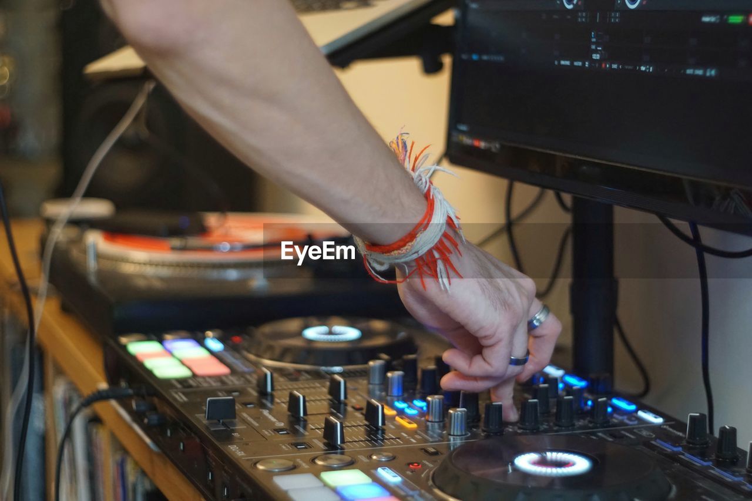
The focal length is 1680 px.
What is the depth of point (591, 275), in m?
1.512
